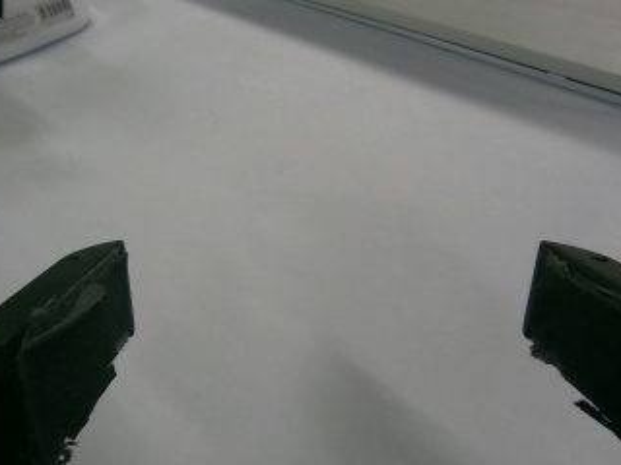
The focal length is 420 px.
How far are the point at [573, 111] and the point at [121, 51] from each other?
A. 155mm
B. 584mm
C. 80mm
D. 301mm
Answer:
D. 301mm
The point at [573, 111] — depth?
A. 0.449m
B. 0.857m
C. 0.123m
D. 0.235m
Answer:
D. 0.235m
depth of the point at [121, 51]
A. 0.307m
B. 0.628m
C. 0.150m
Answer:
A. 0.307m
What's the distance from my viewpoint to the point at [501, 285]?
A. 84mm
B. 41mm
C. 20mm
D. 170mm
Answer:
D. 170mm
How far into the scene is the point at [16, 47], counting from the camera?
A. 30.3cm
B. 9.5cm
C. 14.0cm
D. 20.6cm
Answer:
A. 30.3cm
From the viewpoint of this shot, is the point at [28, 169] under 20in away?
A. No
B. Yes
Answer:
B. Yes
